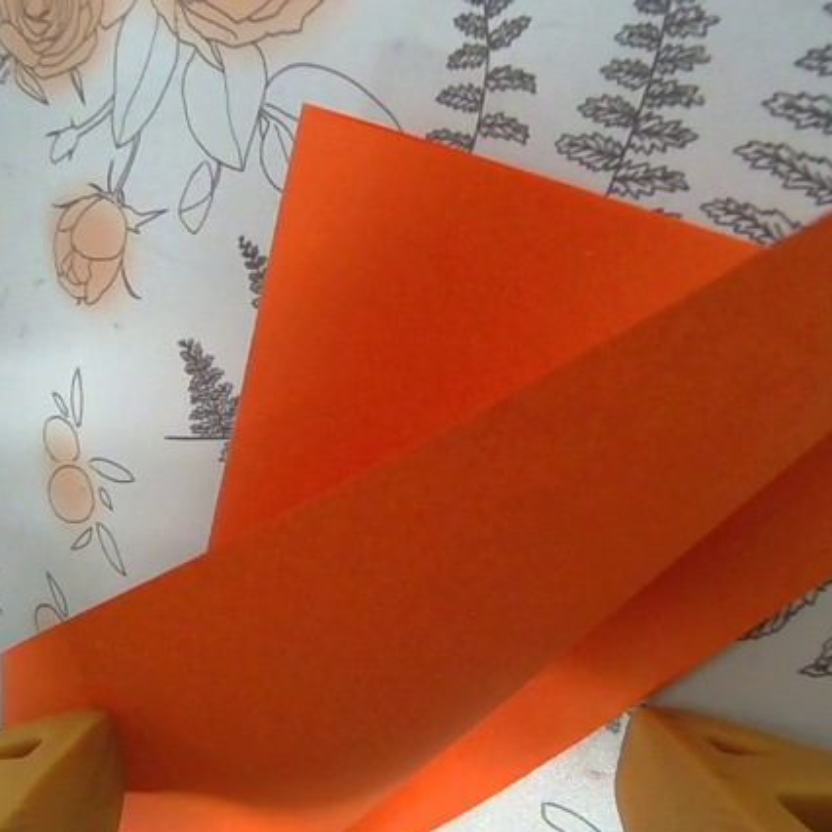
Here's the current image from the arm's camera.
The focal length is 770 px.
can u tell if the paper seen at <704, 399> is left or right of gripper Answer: I'd say right.
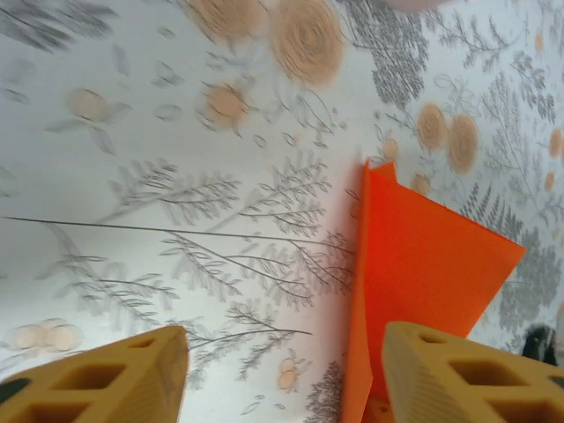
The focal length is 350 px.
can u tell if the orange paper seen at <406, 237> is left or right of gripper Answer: I'd say right.
